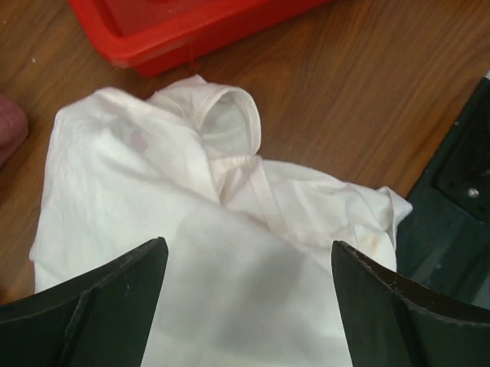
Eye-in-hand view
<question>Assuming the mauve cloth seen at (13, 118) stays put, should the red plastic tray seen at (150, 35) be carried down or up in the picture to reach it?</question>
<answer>down</answer>
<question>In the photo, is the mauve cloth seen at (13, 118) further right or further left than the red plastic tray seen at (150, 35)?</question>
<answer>left</answer>
